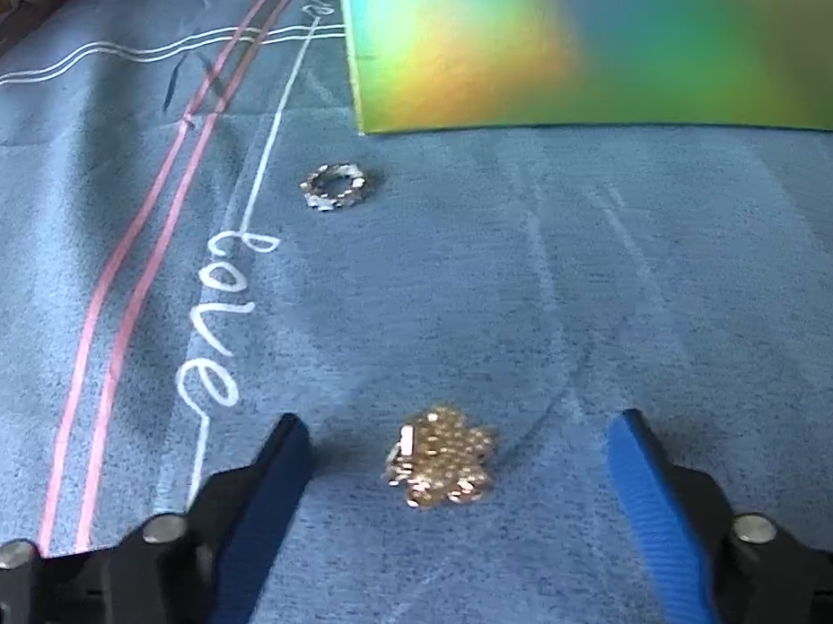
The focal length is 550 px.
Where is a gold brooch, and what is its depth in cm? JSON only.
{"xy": [439, 453], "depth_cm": 12.0}
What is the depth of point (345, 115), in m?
0.220
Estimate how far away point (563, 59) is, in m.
0.186
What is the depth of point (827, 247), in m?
0.167
